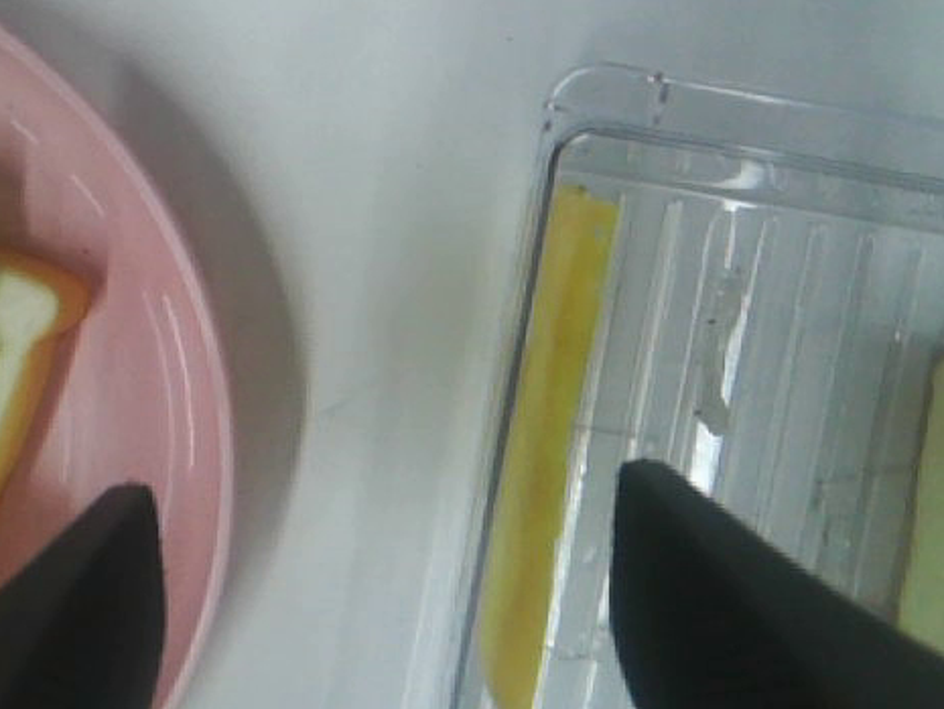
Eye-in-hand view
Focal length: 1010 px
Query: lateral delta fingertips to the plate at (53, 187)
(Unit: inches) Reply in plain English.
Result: The lateral offset of the plate at (53, 187) from the gripper fingertips is 2.7 inches to the left.
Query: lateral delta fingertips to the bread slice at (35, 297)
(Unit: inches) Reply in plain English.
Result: The lateral offset of the bread slice at (35, 297) from the gripper fingertips is 2.7 inches to the left.
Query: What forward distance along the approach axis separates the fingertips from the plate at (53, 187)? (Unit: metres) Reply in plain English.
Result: Looking down the gripper's axis, the fingertips are behind the plate at (53, 187) by 0.120 metres.
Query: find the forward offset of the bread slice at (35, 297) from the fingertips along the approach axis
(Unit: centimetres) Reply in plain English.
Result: The fingertips would draw level with the bread slice at (35, 297) after a forward move of 9.9 centimetres.
